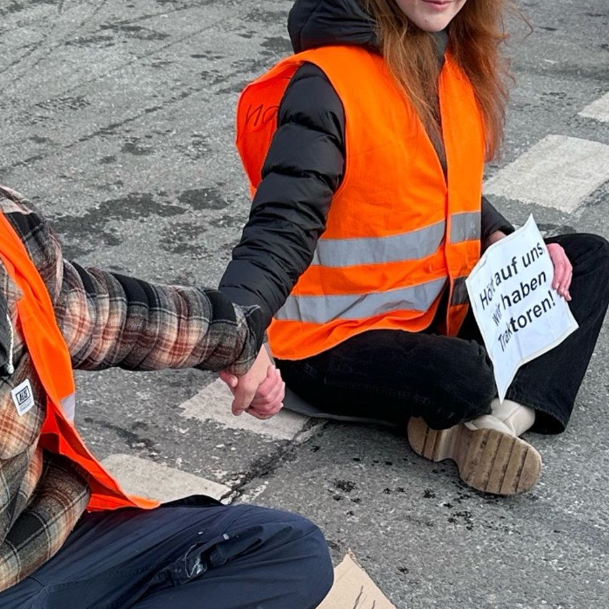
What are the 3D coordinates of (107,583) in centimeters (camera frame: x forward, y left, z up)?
(226, 30, -42)

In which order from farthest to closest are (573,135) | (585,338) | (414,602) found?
(573,135)
(585,338)
(414,602)

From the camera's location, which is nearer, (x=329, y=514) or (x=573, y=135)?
(x=329, y=514)

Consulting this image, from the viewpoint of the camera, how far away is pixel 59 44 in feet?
18.3

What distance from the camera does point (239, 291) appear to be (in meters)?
2.64

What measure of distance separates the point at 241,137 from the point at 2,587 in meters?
1.31

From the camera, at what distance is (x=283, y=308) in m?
3.21

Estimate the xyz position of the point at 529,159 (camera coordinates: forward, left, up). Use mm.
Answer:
(4894, -715, 460)

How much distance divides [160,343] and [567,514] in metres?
1.05

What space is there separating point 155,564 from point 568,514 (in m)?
1.04

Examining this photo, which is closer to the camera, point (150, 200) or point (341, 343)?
point (341, 343)

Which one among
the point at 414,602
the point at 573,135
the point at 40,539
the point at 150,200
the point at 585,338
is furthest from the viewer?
the point at 573,135

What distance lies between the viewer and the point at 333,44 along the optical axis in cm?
305

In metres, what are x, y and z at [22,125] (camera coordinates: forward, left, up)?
(4.81, 0.89, 0.56)

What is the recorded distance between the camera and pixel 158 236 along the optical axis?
162 inches

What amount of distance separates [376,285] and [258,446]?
415mm

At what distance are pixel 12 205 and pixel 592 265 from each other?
1525mm

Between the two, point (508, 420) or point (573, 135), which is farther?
point (573, 135)

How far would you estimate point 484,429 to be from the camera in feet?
9.95

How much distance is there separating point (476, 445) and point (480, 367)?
0.16 m

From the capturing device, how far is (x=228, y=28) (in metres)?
5.92

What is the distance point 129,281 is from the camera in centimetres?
242

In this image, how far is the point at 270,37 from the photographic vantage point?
19.2 ft
